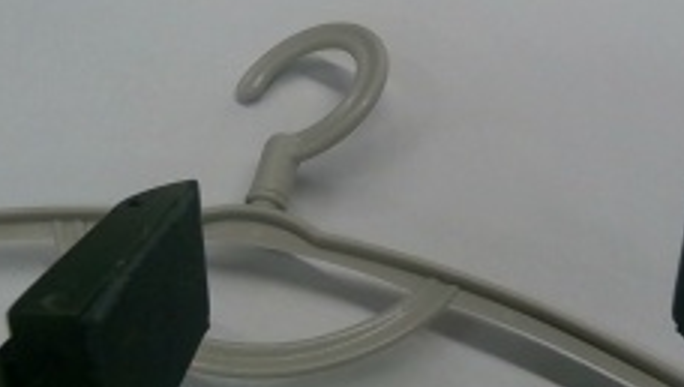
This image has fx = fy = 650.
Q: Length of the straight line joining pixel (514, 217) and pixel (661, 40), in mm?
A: 111 mm
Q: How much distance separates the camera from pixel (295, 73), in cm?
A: 25.6 cm
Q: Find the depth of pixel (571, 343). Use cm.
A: 19.1 cm
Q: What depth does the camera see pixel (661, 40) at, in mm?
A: 260 mm
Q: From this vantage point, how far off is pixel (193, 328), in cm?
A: 9.3 cm
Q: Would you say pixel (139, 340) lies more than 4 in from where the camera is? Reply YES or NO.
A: NO
